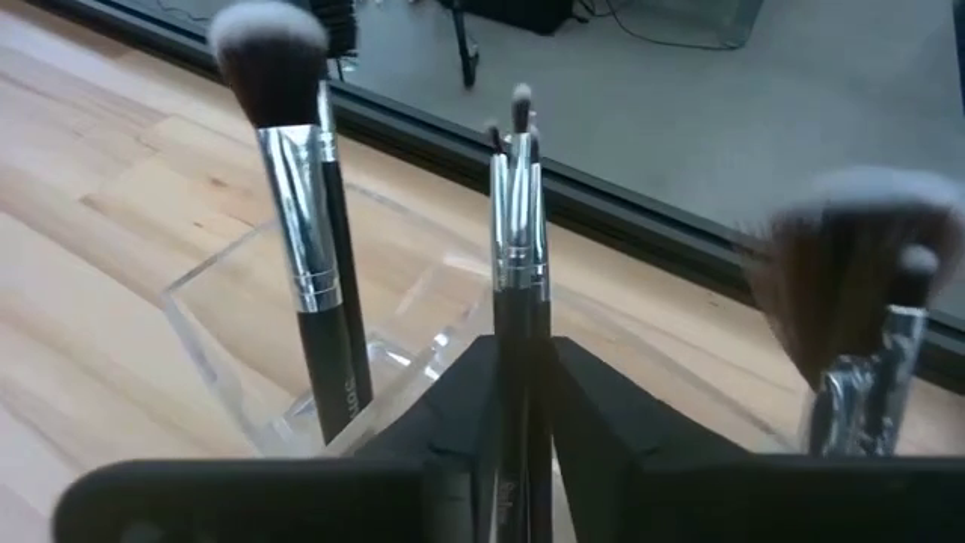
<question>From the tips of the fingers, how far forward along the approach axis is the holder at (226, 355)? Use a full sentence.</question>
<answer>Measured along the approach axis, the fingertips are short of the holder at (226, 355) by 7.1 cm.</answer>
<question>How far should the hand move laterally to line up with the holder at (226, 355)? Use a full sentence.</question>
<answer>The sideways correction needed to align the end effector with the holder at (226, 355) is 10.9 cm to the left.</answer>
